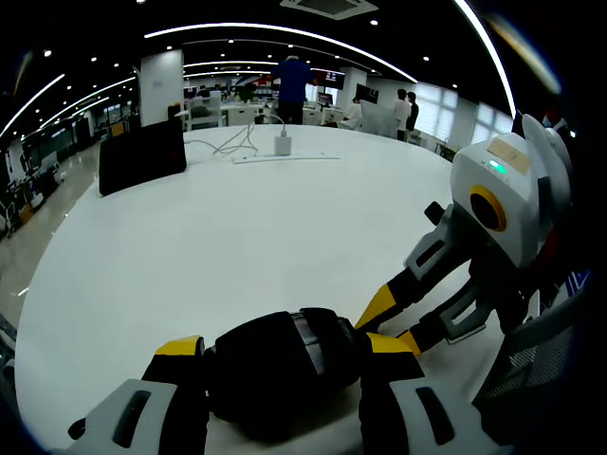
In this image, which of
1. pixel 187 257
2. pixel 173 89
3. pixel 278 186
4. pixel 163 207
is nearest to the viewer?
pixel 187 257

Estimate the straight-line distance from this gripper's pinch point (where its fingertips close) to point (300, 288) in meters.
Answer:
0.075

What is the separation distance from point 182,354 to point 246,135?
0.768 metres

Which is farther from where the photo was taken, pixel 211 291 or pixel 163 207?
pixel 163 207

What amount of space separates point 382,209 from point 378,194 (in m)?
0.060

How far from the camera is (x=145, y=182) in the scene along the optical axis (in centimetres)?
35.0

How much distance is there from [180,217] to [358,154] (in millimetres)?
586

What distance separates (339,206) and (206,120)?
2.760 metres

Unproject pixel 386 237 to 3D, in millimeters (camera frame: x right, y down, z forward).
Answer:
(134, -2, 267)

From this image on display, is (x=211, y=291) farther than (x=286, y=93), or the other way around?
(x=286, y=93)

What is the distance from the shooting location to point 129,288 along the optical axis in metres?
0.158

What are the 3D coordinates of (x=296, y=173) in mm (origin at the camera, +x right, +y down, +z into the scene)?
(8, -135, 407)

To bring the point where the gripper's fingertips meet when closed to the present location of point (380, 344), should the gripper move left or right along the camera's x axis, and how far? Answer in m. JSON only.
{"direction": "right", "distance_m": 0.040}

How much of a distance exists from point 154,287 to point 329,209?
0.860ft

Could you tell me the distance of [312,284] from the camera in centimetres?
19.5

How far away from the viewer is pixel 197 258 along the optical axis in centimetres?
20.5

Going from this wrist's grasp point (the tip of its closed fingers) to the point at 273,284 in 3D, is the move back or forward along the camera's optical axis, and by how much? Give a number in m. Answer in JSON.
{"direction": "forward", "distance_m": 0.075}

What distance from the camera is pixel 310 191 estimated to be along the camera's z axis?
34.9 cm

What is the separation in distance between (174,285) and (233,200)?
0.169 m

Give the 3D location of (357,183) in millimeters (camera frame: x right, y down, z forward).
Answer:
(138, -118, 405)

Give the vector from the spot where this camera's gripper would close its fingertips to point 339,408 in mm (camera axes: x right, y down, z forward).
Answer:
(30, 65, -9)

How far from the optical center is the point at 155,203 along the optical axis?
11.10 inches

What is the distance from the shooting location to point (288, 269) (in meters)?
0.207

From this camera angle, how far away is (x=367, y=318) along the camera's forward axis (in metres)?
0.154

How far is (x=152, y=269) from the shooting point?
183 millimetres

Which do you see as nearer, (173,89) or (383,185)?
(383,185)

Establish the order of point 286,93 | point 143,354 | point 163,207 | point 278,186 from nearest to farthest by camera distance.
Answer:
point 143,354 → point 163,207 → point 278,186 → point 286,93
